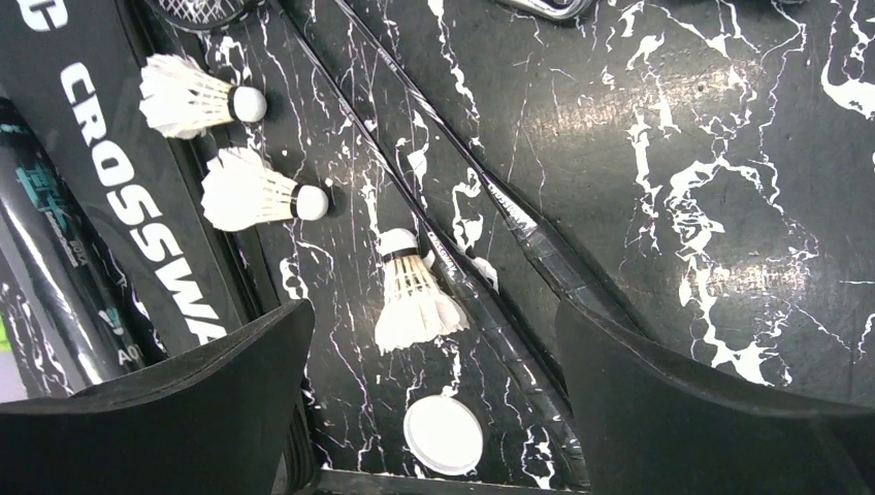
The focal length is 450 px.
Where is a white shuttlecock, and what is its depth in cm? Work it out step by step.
Position in the image: (192, 102)
Opposite edges: (143, 94), (265, 103)
Apparent span = √((265 - 143)² + (103 - 94)²) = 122 px
Real span ≈ 8.8 cm
Distance from the camera = focal length × real span / apparent span = 450 × 8.8 / 122 = 32.5 cm
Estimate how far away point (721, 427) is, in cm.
6.3
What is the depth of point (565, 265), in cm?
26.7
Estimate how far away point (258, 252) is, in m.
0.40
